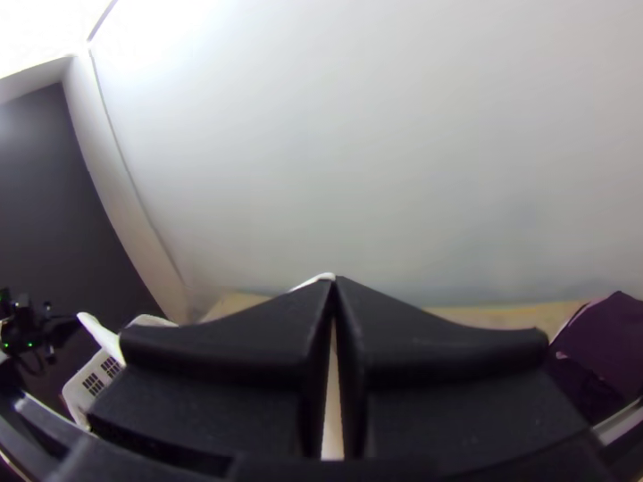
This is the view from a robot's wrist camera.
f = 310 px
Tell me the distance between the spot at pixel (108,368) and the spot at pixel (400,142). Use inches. 52.8 in
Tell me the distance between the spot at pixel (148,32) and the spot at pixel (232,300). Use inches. 38.7 in
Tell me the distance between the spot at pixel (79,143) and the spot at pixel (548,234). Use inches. 85.2 in
